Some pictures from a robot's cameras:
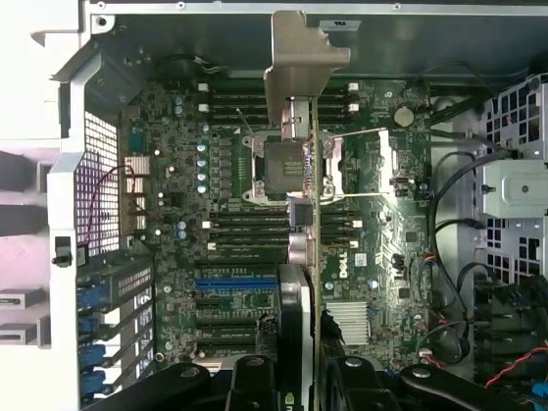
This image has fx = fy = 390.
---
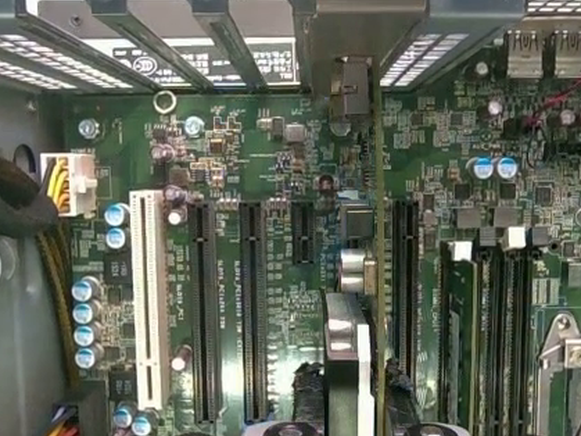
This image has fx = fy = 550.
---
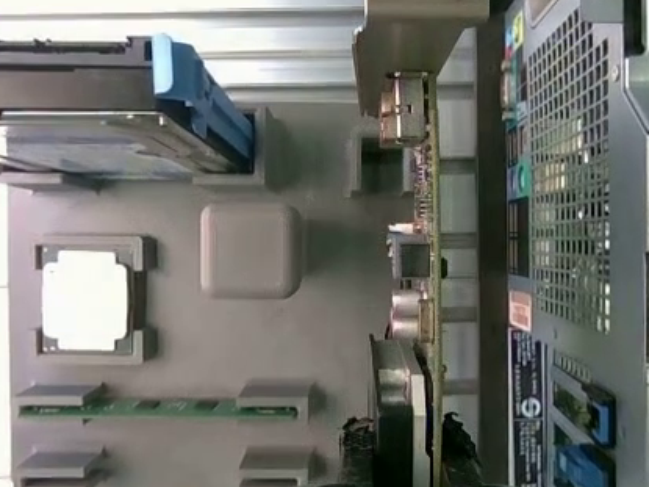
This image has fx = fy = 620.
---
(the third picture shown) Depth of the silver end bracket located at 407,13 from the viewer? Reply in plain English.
The silver end bracket located at 407,13 is at a depth of 12.5 centimetres.
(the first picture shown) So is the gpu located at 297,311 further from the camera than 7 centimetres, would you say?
Yep.
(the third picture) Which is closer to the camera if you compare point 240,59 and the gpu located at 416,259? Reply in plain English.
Out of point 240,59 and the gpu located at 416,259, closest to the camera is the gpu located at 416,259.
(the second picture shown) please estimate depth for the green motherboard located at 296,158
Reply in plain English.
The camera is separated from the green motherboard located at 296,158 by 22.0 centimetres.
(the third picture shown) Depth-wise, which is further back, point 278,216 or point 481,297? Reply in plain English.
Between point 278,216 and point 481,297, the object deeper in the scene is point 481,297.
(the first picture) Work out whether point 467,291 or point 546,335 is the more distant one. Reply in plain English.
Of point 467,291 and point 546,335, the camera is farther from point 467,291.
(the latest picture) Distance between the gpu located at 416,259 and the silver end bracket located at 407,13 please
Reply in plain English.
Taking depth into account, the gpu located at 416,259 and the silver end bracket located at 407,13 are 5.9 centimetres apart.
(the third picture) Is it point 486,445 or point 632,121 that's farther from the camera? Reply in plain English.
Of point 486,445 and point 632,121, the one with the larger depth is point 486,445.
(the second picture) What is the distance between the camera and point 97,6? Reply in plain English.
Measured from the camera, point 97,6 is 11.2 centimetres away.
